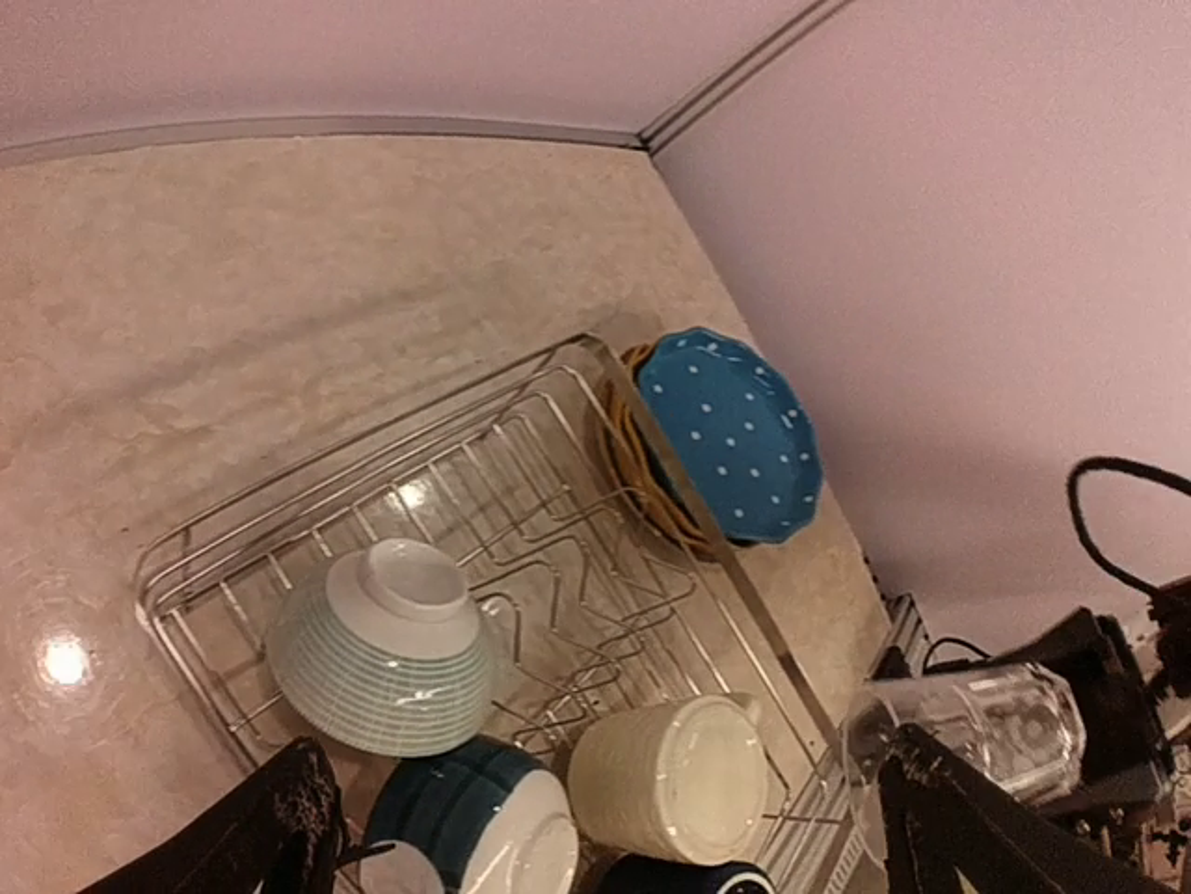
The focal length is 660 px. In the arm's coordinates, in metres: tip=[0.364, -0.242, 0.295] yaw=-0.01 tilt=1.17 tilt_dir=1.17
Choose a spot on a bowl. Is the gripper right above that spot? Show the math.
Bowl: pixel (378, 647)
Where the gripper would land: (241, 775)
Error right in the picture: about 0.025 m
Error up in the picture: about 0.056 m
Picture right, in the arm's axes = (cos(yaw), sin(yaw)) = (cos(-0.01), sin(-0.01)) = (1.000, -0.010)
Picture up, in the arm's axes = (-sin(yaw), cos(yaw)) = (0.010, 1.000)
Move = error right * picture right + error up * picture up = 0.025 * (1.000, -0.010) + 0.056 * (0.010, 1.000) = (0.026, 0.056) m
Goal = tip + move = (0.364, -0.242) + (0.026, 0.056) = (0.390, -0.186) m
Distance to move = sqrt(0.026^2 + 0.056^2) = 0.062 m
Lined up (within 0.02 m)? 0.062 >= 0.02, so no
